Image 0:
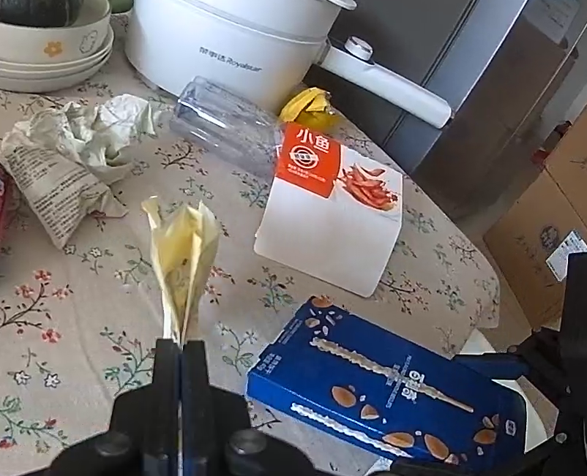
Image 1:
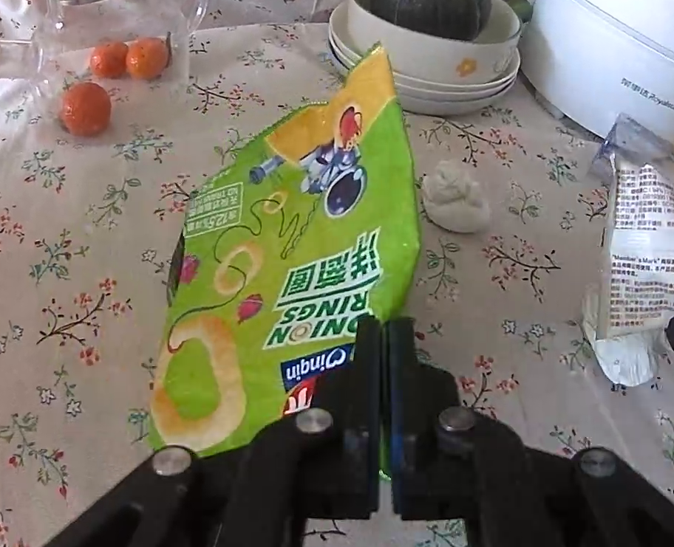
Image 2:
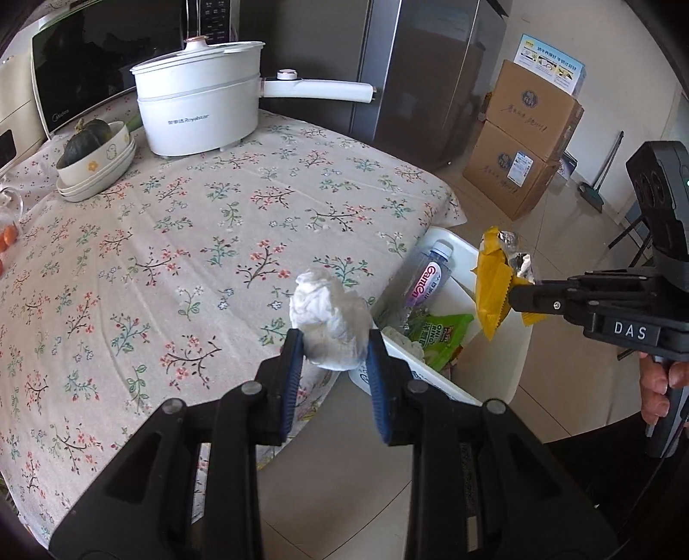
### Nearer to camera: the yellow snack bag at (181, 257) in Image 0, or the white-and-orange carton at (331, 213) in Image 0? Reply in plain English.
The yellow snack bag is nearer the lens.

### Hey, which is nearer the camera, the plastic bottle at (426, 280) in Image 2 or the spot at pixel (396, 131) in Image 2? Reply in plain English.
The plastic bottle at (426, 280) in Image 2 is nearer the lens.

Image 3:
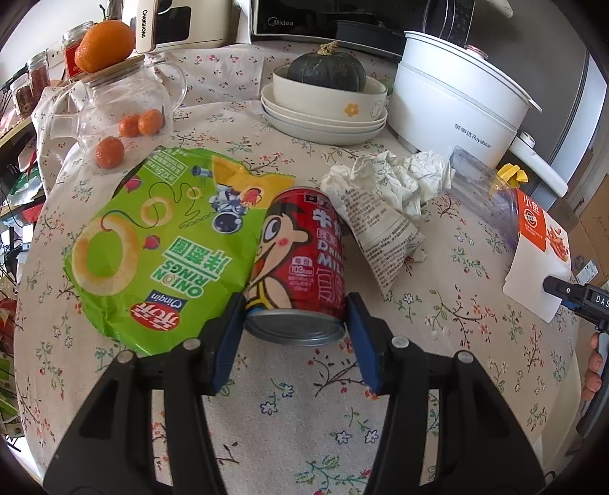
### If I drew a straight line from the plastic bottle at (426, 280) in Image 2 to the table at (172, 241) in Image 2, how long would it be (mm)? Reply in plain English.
Somewhere around 337 millimetres.

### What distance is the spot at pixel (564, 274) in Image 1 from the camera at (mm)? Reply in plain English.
The camera is 276 millimetres from the spot at pixel (564, 274) in Image 1.

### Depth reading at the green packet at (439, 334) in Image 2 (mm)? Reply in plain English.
It's about 389 millimetres away.

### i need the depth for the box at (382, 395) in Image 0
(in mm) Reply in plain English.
253 millimetres from the camera.

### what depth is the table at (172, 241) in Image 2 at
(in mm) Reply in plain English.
255 millimetres or so.

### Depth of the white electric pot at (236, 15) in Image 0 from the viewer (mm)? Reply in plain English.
Close to 385 millimetres.

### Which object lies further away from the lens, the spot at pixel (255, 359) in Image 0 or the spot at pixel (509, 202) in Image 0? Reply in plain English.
It would be the spot at pixel (509, 202) in Image 0.

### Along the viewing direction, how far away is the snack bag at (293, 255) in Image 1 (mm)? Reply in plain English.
About 165 millimetres.

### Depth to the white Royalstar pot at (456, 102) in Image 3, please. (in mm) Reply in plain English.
200 millimetres from the camera.

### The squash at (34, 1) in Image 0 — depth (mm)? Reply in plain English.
It's about 315 millimetres away.

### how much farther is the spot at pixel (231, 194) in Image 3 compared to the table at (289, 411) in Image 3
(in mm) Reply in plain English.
Approximately 88 millimetres.

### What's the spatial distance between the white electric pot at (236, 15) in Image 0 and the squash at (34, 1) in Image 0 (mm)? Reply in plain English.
About 188 millimetres apart.

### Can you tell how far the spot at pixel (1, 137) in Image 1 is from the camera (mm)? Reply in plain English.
It's roughly 291 millimetres from the lens.

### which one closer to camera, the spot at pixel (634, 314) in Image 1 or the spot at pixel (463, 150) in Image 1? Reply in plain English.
I'd say the spot at pixel (634, 314) in Image 1.

